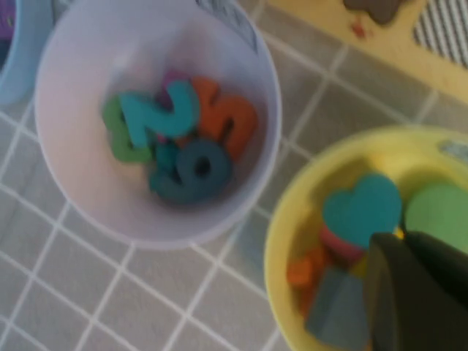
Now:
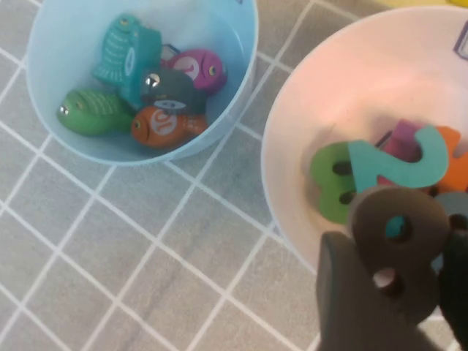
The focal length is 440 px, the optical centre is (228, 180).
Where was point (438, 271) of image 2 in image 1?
on the gripper
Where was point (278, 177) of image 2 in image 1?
[61, 132]
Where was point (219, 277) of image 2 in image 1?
[50, 210]
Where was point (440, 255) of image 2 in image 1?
on the gripper
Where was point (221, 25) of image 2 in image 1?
out of view
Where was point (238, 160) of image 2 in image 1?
hidden
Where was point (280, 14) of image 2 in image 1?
out of view
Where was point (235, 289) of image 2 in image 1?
[63, 219]
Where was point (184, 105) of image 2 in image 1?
out of view
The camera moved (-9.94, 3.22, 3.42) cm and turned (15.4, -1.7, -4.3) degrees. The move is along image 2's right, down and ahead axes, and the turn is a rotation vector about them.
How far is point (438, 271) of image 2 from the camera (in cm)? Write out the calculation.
In image 1: it moves with the camera, so can't triangulate
Depth ≈ 11.9 cm
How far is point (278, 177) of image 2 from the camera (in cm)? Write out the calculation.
In image 1: (61, 132)
Lens distortion: small
Corrected for the turn = (61, 132) rotated by (-15.4, 1.7, 4.3) degrees = (75, 239)
Shift in x = 75 - 278 = -203 px
Pixels from centre = 75 - 228 = -153 px
Depth = (focal length × move right - pixels from centre × move ahead) / shift = (440 × (-9.94) - (-153) × 3.42) / (-203) = (-4373.6 - (-523.26)) / (-203) = -3850.34 / (-203) = 19.0 cm
